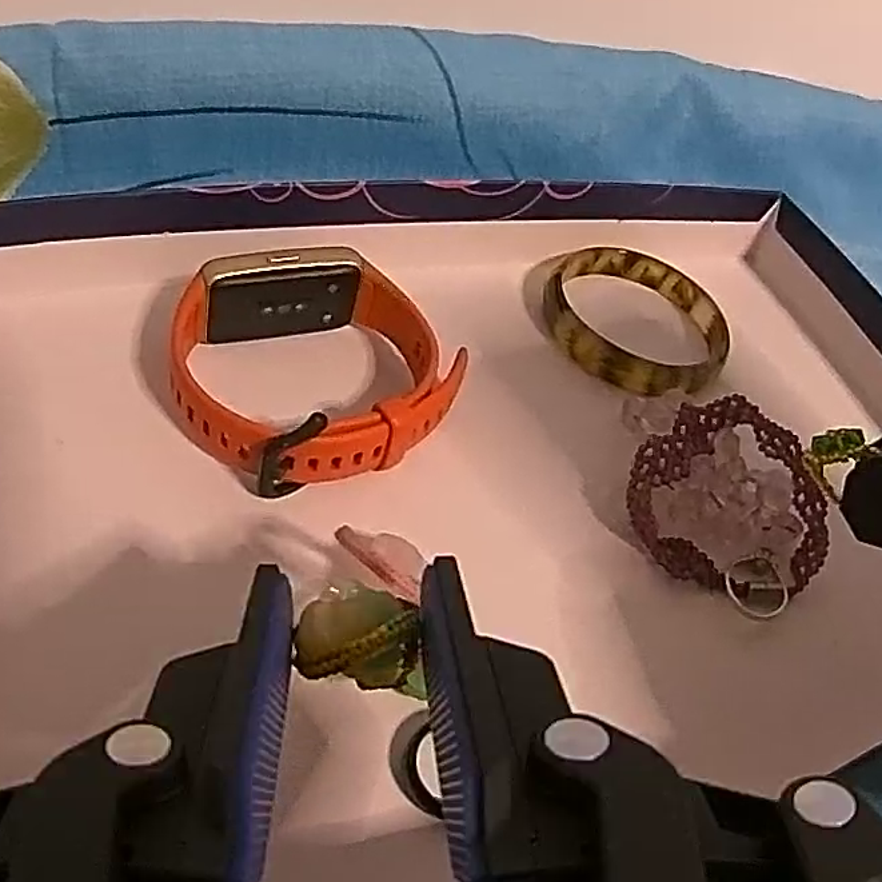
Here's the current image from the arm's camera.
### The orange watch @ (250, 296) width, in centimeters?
Roughly 6.7 centimeters.

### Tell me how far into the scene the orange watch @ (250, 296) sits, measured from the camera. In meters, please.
It's 0.206 meters away.

